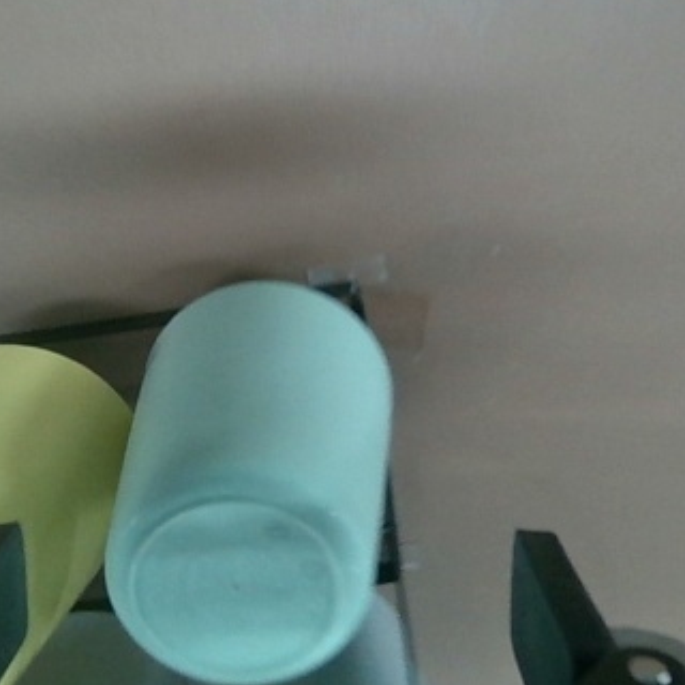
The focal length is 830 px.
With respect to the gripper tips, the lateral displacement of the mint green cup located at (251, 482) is 0.2 in left.
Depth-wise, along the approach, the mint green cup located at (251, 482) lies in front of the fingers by 0.2 in.
